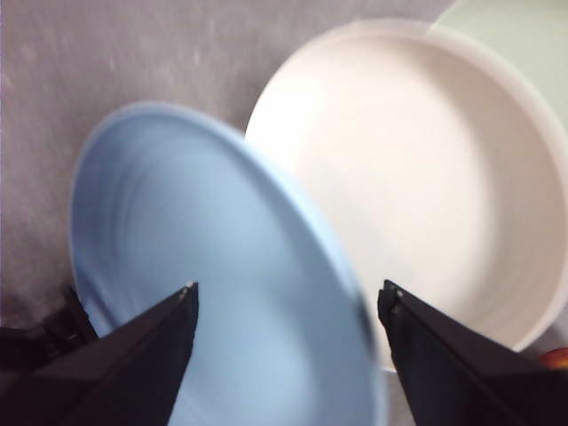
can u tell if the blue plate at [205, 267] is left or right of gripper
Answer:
left
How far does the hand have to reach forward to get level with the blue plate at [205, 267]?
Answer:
6.9 cm
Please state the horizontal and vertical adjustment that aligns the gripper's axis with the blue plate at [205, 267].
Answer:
left by 4.4 cm, down by 2.7 cm
